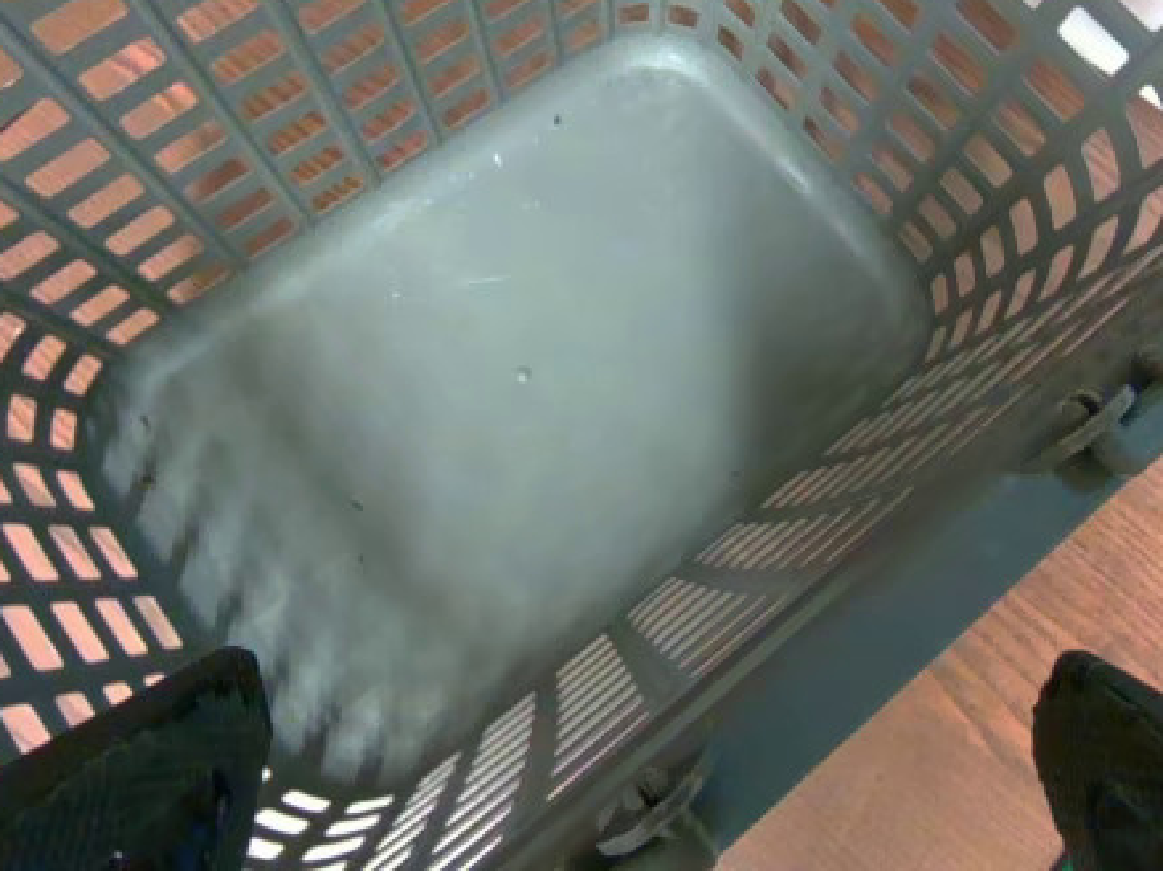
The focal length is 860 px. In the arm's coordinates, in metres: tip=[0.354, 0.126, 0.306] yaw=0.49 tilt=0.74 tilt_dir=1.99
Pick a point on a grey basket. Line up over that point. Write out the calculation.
Grey basket: pixel (724, 199)
Going straight down, the gripper lands at: (600, 661)
Error right in the image ~ 0.056 m
Error up in the image ~ 0.218 m
Image right, in the arm's axes = (cos(yaw), sin(yaw)) = (cos(0.49), sin(0.49)) = (0.882, 0.471)
Image up, in the arm's axes = (-sin(yaw), cos(yaw)) = (-0.471, 0.882)
Move = error right * image right + error up * image up = 0.056 * (0.882, 0.471) + 0.218 * (-0.471, 0.882) = (-0.053, 0.219) m
Goal = tip + move = (0.354, 0.126) + (-0.053, 0.219) = (0.301, 0.345) m
Length of the move = sqrt((-0.053)**2 + 0.219**2) = 0.225 m
Lined up before moving (within 0.02 m)? 0.225 >= 0.02, so no
